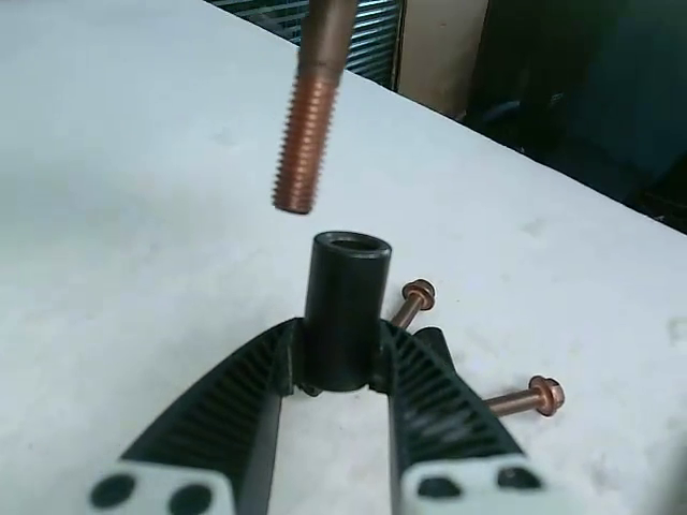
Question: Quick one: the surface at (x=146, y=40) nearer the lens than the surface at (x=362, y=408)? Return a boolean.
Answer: False

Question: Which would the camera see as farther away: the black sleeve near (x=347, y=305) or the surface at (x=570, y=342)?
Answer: The surface at (x=570, y=342).

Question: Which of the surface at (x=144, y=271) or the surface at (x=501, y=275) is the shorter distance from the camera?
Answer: The surface at (x=144, y=271).

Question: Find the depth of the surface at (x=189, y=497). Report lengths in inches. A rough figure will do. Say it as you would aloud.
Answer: Three inches.

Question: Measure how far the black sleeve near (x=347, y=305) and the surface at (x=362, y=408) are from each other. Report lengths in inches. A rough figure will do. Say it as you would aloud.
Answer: Six inches.

